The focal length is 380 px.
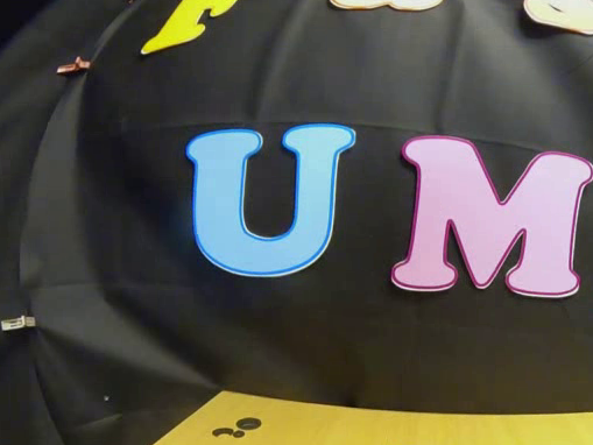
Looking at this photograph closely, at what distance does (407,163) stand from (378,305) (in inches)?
11.61

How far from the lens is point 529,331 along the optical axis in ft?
1.818

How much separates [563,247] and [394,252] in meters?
0.306

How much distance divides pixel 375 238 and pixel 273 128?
31.0 centimetres

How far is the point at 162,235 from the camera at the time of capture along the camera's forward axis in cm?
79.1

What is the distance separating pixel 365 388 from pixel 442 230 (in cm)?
39.0

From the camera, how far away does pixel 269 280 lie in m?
0.716

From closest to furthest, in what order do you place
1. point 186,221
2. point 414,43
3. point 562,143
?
point 562,143, point 414,43, point 186,221

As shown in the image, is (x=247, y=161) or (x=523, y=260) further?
(x=247, y=161)

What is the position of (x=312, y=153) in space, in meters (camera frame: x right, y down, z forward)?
(0.022, -0.141, 0.676)

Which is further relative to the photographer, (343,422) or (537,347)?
(343,422)

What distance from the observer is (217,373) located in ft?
2.566

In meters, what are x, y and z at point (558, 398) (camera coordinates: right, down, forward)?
(0.508, 0.399, 0.528)

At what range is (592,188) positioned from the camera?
511 millimetres

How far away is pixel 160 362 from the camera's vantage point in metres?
0.800

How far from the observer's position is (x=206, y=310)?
0.771 m

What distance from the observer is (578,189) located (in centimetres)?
51.7

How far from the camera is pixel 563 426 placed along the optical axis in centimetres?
48.8

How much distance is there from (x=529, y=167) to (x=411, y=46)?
1.152 ft

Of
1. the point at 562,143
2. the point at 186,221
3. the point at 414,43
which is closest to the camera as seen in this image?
the point at 562,143

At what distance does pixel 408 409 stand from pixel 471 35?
87.0 centimetres

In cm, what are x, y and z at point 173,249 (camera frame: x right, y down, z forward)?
(-27.2, 4.9, 78.3)

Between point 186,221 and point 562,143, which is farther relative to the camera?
point 186,221
